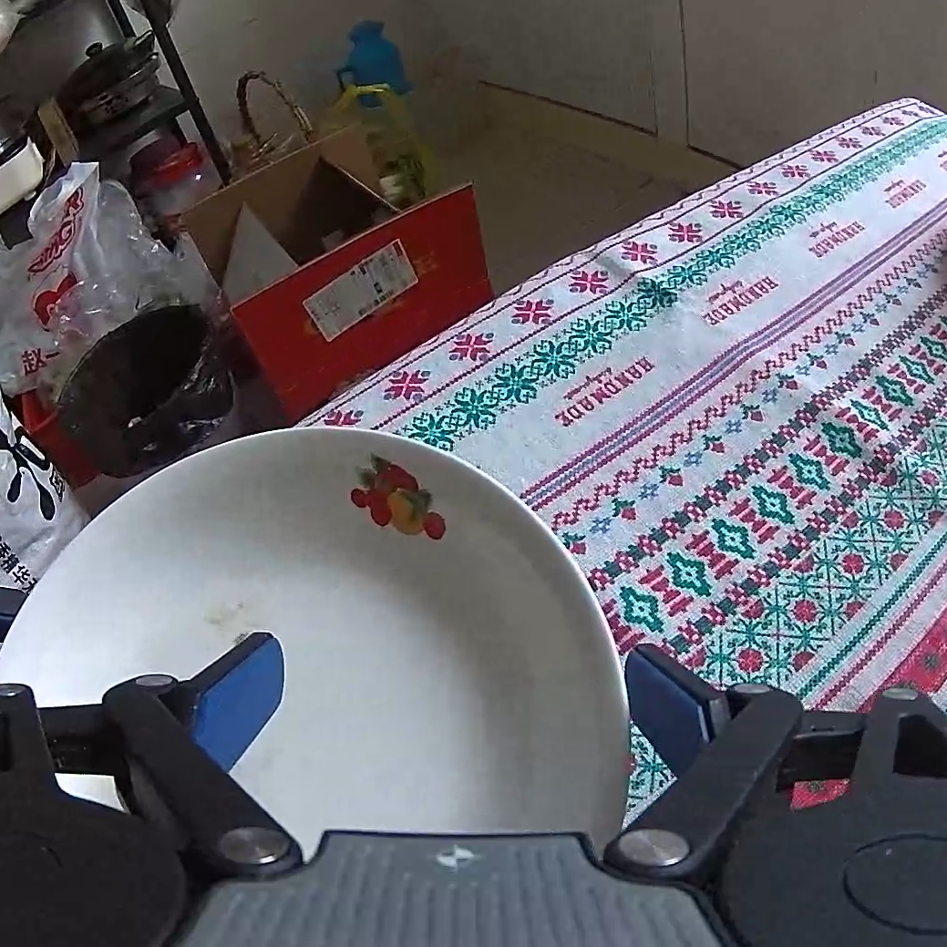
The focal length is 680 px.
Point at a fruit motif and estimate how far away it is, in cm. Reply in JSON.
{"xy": [388, 494], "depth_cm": 17.3}
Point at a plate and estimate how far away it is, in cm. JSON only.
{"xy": [455, 687], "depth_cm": 15.6}
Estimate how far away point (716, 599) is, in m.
0.18
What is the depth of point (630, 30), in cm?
103.5
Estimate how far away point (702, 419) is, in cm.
21.3
